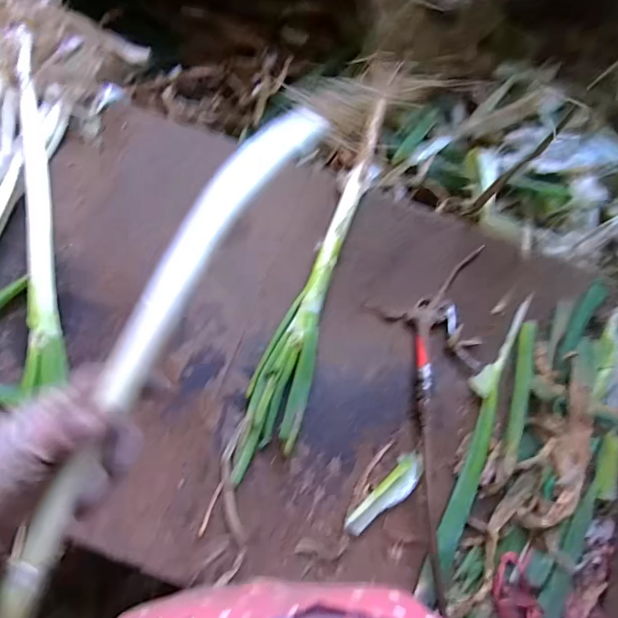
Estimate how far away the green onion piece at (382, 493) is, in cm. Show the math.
Edges: (421, 456), (353, 535)
Actual size ≈ 13.0 cm
Size in the image = sqrt((421 - 353)^2 + (535 - 456)^2) = 104 px
Focal length ≈ 430 px
Distance from the camera = focal length * actual size / size in the image = 430 * 13.0 / 104 = 53.8 cm
